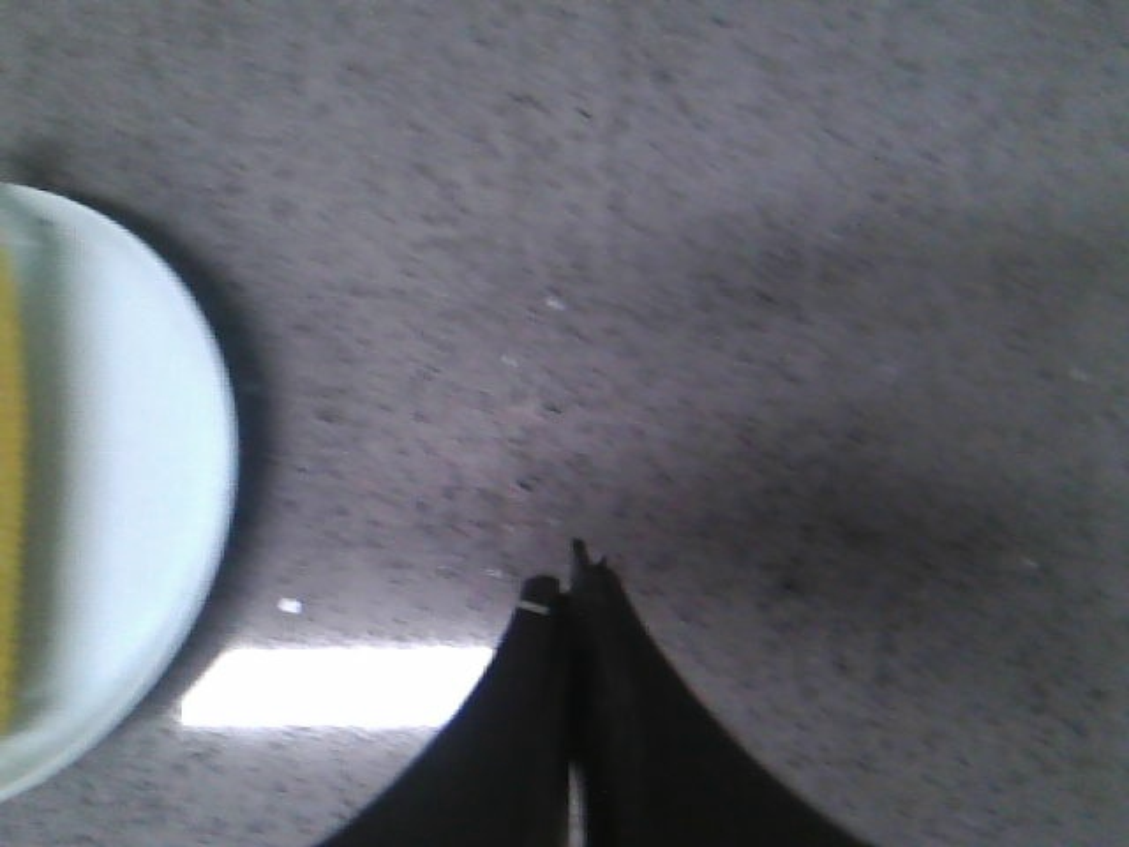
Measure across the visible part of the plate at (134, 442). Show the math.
True size ≈ 13.9 cm
Opposite edges: (116, 726), (127, 231)
Size in pixels = √((127 - 116)² + (726 - 231)²) = 495 px
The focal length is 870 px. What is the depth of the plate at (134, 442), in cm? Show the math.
Distance from the camera = focal length × true size / size in pixels = 870 × 13.9 / 495 = 24.4 cm
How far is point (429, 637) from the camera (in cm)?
25.2
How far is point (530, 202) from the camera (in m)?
0.268
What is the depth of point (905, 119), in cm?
26.3
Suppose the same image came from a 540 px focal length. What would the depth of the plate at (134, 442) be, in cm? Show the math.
Distance from the camera = focal length × true size / size in pixels = 540 × 13.9 / 495 = 15.2 cm
